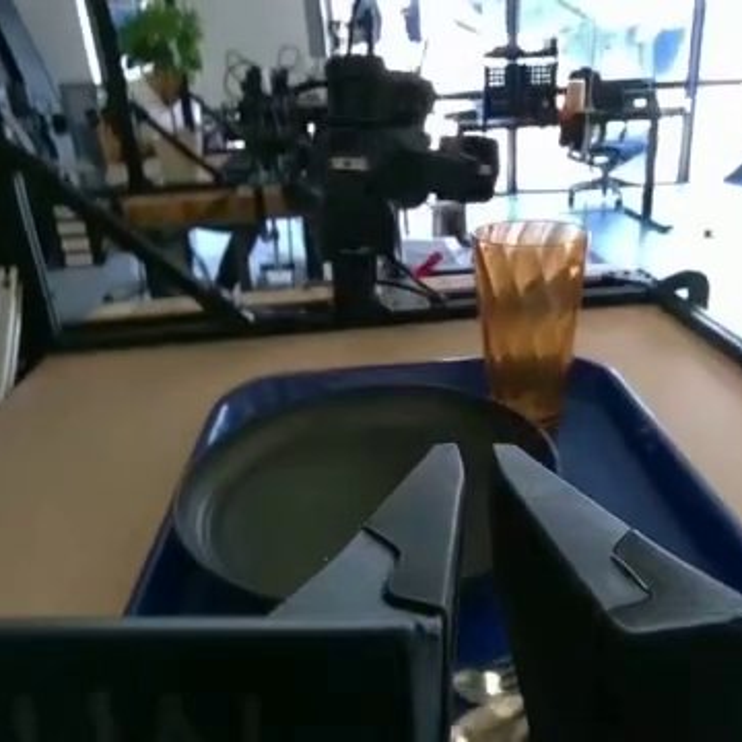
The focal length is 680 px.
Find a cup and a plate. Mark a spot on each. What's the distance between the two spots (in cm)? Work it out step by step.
Cup: at (530, 310), depth ≈ 52.1 cm
Plate: at (324, 495), depth ≈ 48.5 cm
Gap across the image ≈ 20.6 cm
Depth gap = 52.1 − 48.5 = 3.6 cm
Distance = √(gap across the image² + depth gap²) = √(20.6² + 3.6²) = 20.9 cm
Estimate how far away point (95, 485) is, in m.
0.541
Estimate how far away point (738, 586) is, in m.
0.375
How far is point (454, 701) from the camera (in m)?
0.323
